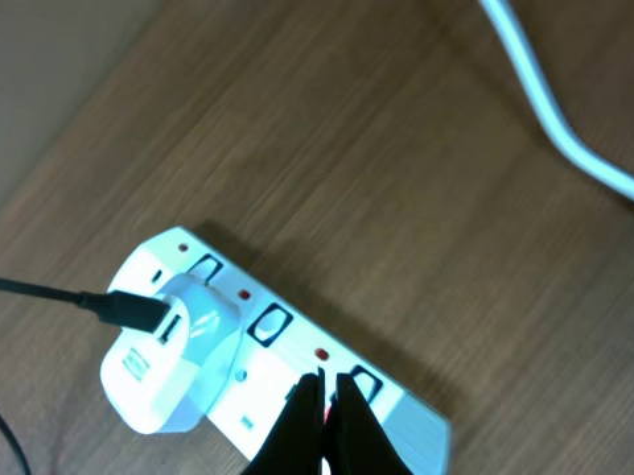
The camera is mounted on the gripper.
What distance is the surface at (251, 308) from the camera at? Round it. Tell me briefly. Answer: It's 0.22 metres away.
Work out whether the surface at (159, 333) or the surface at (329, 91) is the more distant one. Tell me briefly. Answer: The surface at (329, 91) is further.
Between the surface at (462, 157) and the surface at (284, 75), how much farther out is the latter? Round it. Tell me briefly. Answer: The surface at (284, 75) is 0.07 metres farther back.
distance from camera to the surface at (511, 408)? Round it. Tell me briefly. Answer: It's 0.18 metres away.
